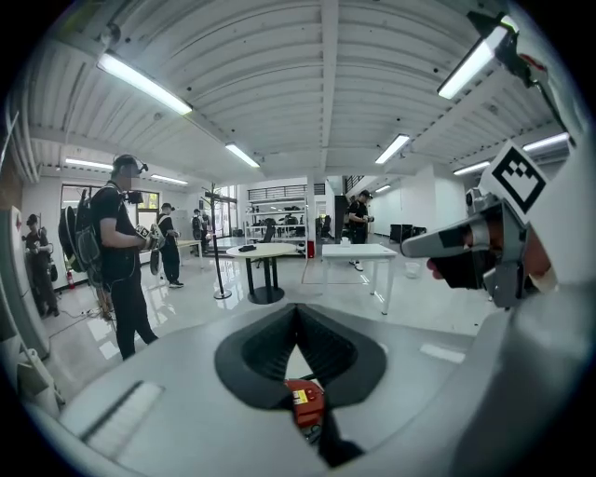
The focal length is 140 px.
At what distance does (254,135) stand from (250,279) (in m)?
2.594

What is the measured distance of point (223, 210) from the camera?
527.3 centimetres

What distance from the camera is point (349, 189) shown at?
19.168 feet

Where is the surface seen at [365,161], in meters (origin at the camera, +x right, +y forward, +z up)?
(2.062, 3.595, 2.294)

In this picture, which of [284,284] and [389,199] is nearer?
[284,284]

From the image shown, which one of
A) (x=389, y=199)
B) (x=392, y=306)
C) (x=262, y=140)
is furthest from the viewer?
(x=389, y=199)

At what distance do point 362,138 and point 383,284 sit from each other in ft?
9.281

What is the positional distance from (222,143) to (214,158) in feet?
4.208

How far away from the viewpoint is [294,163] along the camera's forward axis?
3772 millimetres

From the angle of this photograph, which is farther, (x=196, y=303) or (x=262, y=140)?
(x=262, y=140)

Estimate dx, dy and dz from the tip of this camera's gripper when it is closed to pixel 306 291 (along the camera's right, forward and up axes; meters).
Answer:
(0.170, 1.994, -0.748)

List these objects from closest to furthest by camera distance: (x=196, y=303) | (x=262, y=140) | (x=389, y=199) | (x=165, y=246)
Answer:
(x=196, y=303) < (x=165, y=246) < (x=262, y=140) < (x=389, y=199)

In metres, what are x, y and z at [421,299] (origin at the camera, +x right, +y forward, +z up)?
(1.727, 1.468, -0.825)

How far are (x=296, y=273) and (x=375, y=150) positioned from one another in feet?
11.470

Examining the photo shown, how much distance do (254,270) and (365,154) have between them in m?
4.033

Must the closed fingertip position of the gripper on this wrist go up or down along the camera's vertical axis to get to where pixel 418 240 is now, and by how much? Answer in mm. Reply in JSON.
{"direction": "up", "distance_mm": 52}

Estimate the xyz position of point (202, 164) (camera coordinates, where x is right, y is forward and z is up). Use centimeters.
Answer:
(-251.9, 316.7, 204.4)

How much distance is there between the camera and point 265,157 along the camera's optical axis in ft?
10.936

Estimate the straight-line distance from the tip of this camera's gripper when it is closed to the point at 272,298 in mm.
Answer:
1890

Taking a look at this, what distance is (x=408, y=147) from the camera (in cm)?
232.5

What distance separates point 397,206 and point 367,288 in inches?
182.71

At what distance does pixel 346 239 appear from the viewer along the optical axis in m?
1.715

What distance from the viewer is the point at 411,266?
2.227m

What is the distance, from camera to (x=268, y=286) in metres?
1.785

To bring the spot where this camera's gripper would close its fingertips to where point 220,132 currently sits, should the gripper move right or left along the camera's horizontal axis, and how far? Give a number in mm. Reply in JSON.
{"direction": "left", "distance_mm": 1318}

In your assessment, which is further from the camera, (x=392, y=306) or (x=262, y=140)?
(x=262, y=140)

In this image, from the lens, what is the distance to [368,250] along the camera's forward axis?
1.462 m
